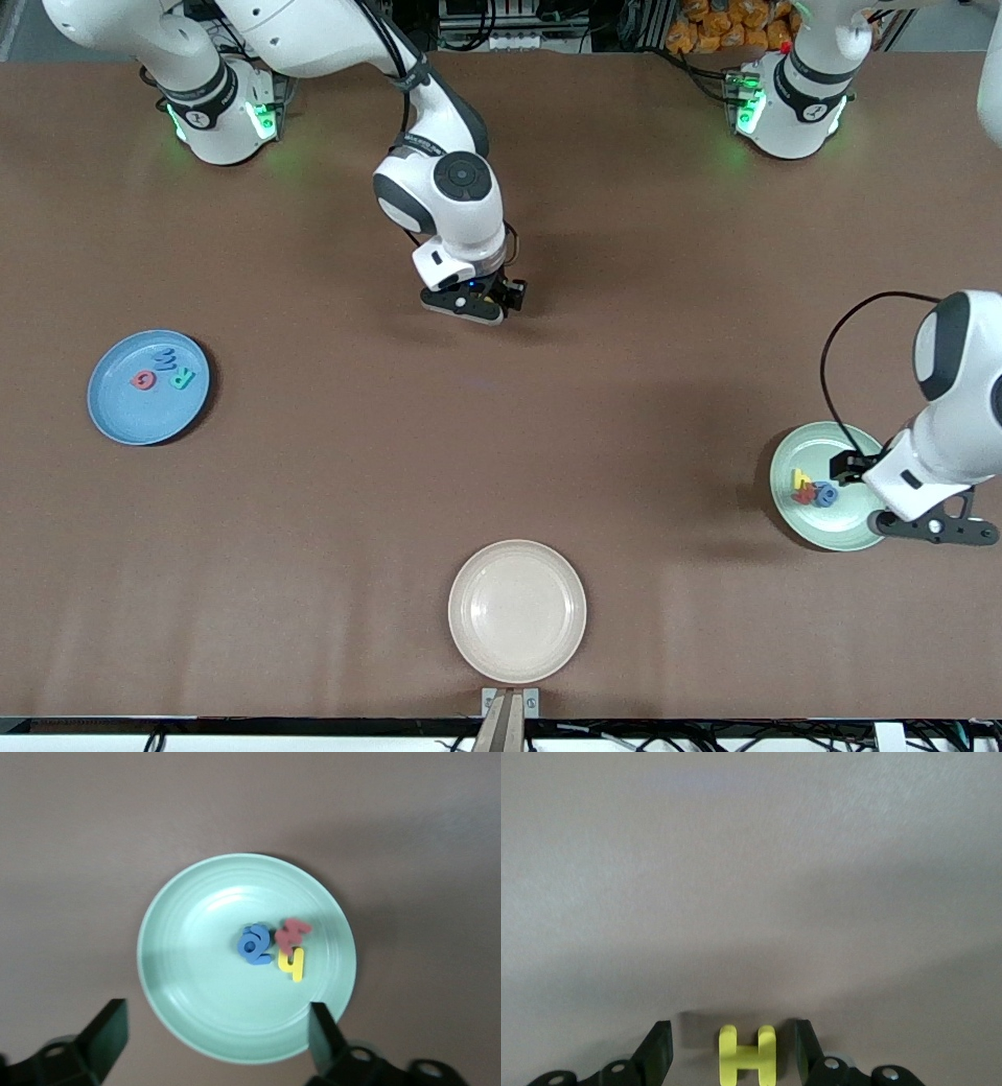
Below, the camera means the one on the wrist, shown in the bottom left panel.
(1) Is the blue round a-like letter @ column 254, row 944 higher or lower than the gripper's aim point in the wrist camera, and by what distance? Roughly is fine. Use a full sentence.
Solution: To line the gripper up with the blue round a-like letter @ column 254, row 944 in its own frame, it must move 6 mm up.
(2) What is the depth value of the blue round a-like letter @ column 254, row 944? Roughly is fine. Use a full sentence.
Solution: The photo places the blue round a-like letter @ column 254, row 944 at a depth of 300 mm.
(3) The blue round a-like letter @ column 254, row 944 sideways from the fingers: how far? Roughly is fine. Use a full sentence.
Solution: The off-center distance of the blue round a-like letter @ column 254, row 944 from the gripper centerline is 25 mm to the right.
